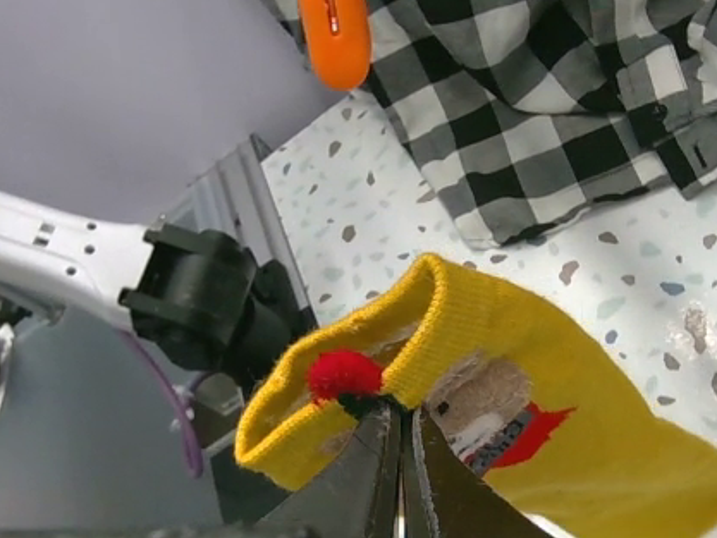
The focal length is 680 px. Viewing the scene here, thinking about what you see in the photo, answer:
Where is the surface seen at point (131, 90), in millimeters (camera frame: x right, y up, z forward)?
(-221, 173, 697)

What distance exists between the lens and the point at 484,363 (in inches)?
5.90

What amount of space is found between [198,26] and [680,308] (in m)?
0.508

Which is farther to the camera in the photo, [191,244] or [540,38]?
[540,38]

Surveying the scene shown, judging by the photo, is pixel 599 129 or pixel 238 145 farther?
pixel 238 145

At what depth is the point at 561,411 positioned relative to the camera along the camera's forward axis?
0.174m

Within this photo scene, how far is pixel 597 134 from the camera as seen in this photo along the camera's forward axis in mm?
508

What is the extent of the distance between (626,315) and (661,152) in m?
0.121

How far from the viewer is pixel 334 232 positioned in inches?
24.41

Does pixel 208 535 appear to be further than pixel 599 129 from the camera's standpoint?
No

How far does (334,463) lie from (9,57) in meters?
0.656

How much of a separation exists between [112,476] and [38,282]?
22.5cm

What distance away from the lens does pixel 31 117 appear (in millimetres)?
681

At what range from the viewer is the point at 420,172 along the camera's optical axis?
59.8cm

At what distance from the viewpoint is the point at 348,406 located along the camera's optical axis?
135mm

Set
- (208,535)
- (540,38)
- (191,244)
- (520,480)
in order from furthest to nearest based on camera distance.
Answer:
(540,38)
(191,244)
(520,480)
(208,535)

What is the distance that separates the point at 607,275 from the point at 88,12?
19.84 inches

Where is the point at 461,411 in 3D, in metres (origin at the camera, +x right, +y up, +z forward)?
(0.024, -0.033, 0.152)

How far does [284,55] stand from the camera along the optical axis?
717 mm

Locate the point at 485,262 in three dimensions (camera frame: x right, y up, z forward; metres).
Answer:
(0.097, 0.005, 0.512)

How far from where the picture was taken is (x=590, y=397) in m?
0.179

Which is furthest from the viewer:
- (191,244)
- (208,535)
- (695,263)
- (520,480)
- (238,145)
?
(238,145)

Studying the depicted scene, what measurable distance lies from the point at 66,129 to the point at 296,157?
0.742 ft
